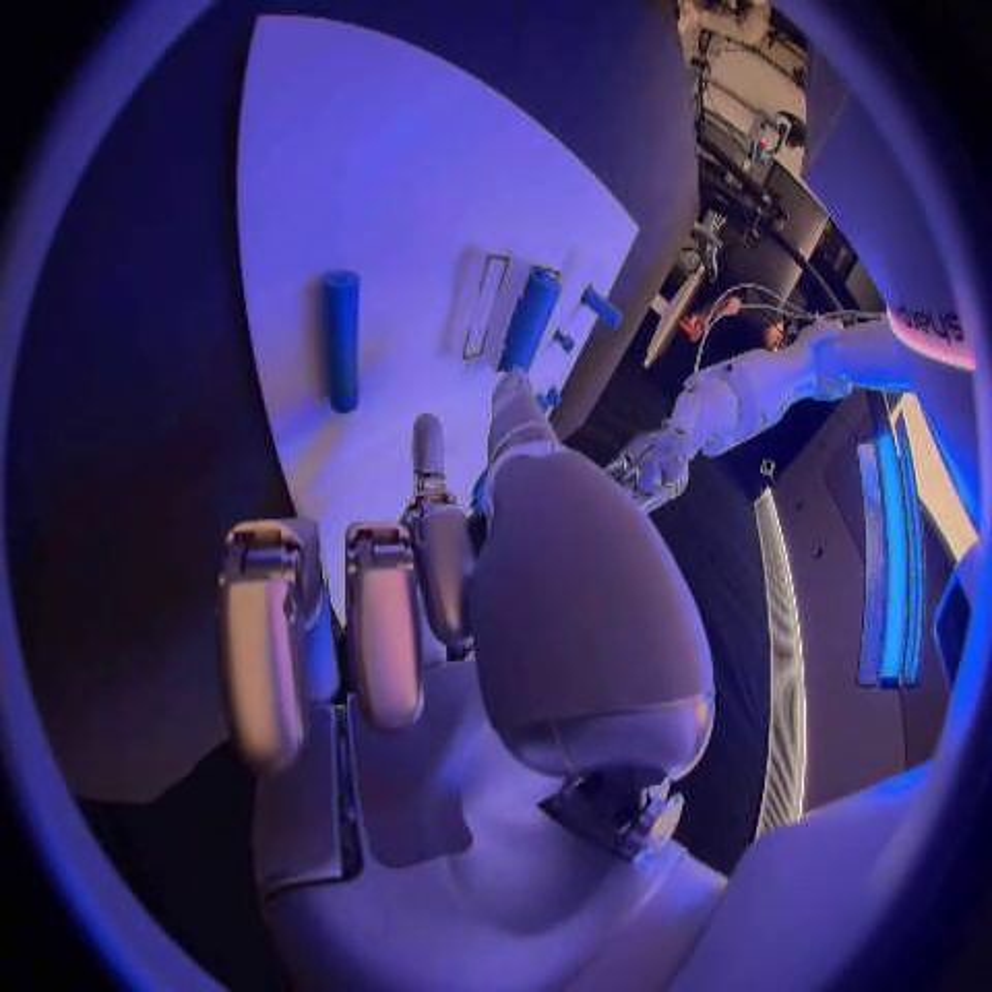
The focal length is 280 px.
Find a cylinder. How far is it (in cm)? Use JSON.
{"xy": [339, 290], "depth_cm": 8.1}
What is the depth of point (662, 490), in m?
0.363
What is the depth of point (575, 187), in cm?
14.8
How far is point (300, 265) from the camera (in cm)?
7.4
